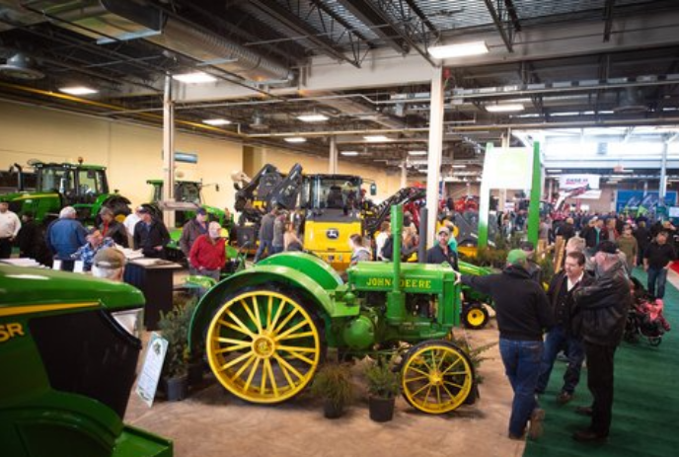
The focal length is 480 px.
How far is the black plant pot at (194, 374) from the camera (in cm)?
428.5
